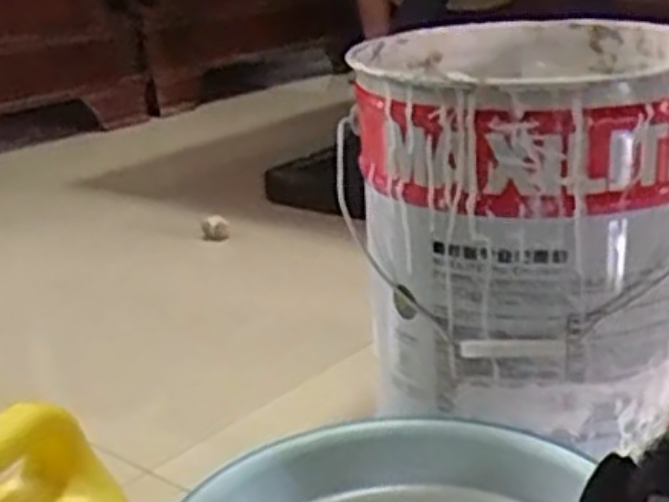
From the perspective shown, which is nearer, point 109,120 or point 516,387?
point 516,387

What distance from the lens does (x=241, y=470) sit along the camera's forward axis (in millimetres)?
631

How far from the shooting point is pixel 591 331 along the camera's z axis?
695mm

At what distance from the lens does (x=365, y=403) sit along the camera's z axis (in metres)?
0.939

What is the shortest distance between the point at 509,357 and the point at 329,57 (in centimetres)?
223.4

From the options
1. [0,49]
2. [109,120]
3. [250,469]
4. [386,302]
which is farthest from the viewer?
[109,120]

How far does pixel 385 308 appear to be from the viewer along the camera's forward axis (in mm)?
800

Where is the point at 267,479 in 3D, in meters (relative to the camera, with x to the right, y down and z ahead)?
(-0.044, 0.149, 0.636)

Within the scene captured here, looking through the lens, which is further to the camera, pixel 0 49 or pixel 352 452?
pixel 0 49

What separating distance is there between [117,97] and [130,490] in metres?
1.523

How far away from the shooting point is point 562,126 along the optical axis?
0.640 meters

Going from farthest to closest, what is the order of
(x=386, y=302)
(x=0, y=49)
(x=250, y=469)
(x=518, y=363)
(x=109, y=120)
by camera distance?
1. (x=109, y=120)
2. (x=0, y=49)
3. (x=386, y=302)
4. (x=518, y=363)
5. (x=250, y=469)

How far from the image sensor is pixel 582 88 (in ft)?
2.084

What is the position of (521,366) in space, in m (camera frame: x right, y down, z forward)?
(0.137, 0.085, 0.707)

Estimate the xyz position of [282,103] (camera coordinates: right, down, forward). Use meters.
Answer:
(-0.125, -0.355, 2.333)

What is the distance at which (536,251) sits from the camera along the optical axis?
2.214 ft

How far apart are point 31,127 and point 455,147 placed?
153.6 centimetres

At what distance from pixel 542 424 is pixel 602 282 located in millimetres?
121

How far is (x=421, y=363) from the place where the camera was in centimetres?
74.8

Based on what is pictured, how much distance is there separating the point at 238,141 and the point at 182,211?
0.367 metres

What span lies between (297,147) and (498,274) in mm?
1620

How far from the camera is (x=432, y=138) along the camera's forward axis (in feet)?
2.211

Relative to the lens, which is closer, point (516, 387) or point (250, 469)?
point (250, 469)
